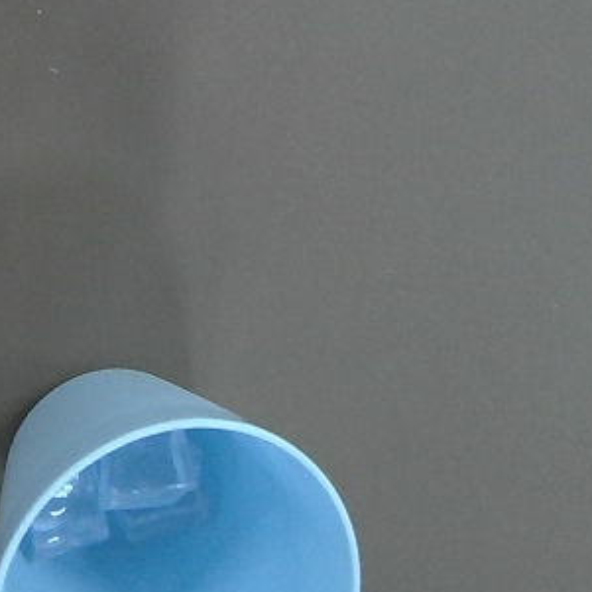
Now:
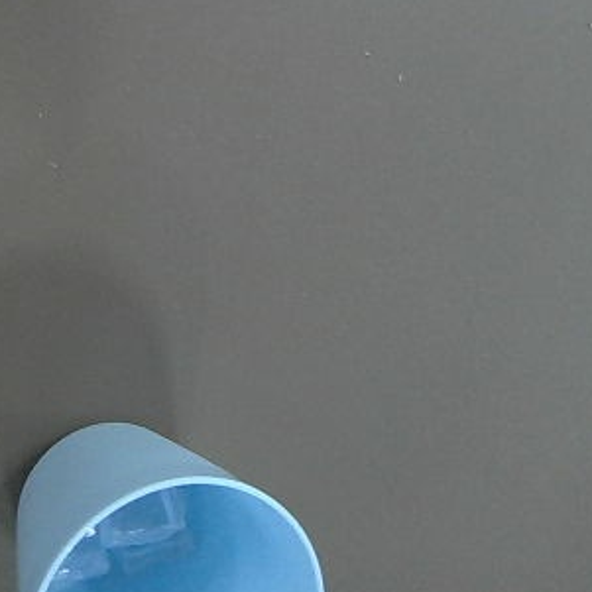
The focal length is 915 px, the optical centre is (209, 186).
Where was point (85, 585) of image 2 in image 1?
[81, 553]
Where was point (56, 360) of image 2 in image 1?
[53, 296]
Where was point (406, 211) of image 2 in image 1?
[462, 137]
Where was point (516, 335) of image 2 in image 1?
[588, 286]
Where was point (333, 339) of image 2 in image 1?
[375, 283]
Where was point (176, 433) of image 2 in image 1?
[191, 385]
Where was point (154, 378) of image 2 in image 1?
[167, 320]
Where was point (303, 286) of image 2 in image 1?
[342, 220]
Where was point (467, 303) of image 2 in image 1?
[532, 247]
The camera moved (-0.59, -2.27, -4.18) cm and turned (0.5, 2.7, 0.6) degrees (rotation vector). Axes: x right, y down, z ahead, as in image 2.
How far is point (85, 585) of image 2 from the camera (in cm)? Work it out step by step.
Match in image 1: (81, 553)
Lens distortion: small
Corrected for the turn = (81, 553) rotated by (-0.5, -2.7, -0.6) degrees = (40, 567)
Shift in x = 40 − 85 = -45 px
Pixels from centre = 40 − 209 = -169 px
Depth = (focal length × move right − pixels from centre × move ahead) / shift = (915 × (-0.59) − (-169) × (-4.18)) / (-45) = (-539.85 − 706.42) / (-45) = -1246.27 / (-45) = 27.7 cm
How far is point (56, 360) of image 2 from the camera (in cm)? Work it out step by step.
Match in image 1: (53, 296)
Lens distortion: small
Corrected for the turn = (53, 296) rotated by (-0.5, -2.7, -0.6) degrees = (9, 307)
Shift in y = 307 − 360 = -53 px
Pixels from centre = 307 − 186 = 121 px
Depth = (focal length × move down − pixels from centre × move ahead) / shift = (915 × (-2.27) − 121 × (-4.18)) / (-53) = (-2077.05 − (-505.78)) / (-53) = -1571.27 / (-53) = 29.6 cm
